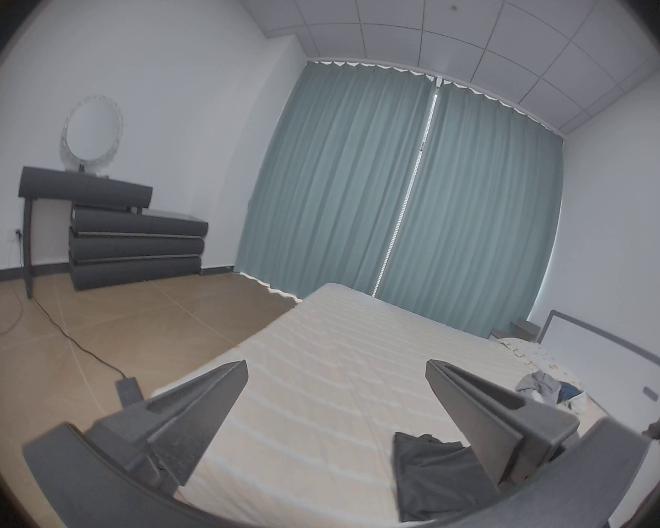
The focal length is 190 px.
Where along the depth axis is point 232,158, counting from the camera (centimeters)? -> 168.1 cm.
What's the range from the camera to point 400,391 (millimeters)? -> 479 mm.
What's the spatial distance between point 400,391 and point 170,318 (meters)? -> 1.352 m.
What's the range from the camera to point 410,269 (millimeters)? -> 1725 mm.
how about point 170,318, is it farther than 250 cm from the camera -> No.
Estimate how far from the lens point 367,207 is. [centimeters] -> 179.3 cm.
